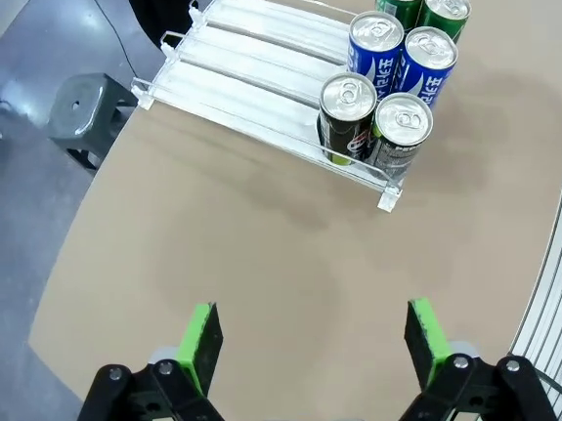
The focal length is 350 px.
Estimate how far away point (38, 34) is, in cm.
168.4
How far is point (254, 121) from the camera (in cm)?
43.0
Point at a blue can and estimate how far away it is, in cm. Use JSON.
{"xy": [376, 34], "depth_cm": 30.3}
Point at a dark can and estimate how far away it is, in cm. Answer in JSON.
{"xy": [348, 98], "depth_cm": 30.8}
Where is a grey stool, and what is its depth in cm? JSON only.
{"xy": [85, 122], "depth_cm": 99.0}
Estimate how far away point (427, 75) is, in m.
0.303
